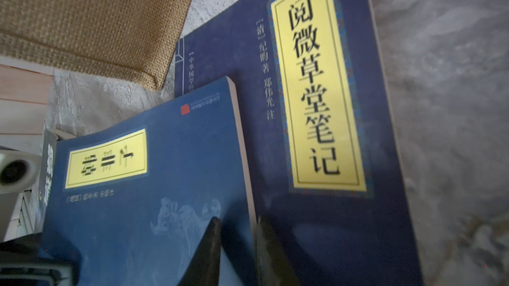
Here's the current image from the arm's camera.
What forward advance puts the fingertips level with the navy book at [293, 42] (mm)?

42 mm more.

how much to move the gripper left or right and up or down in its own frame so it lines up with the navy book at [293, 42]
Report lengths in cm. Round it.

Move 3 cm right and 8 cm up.

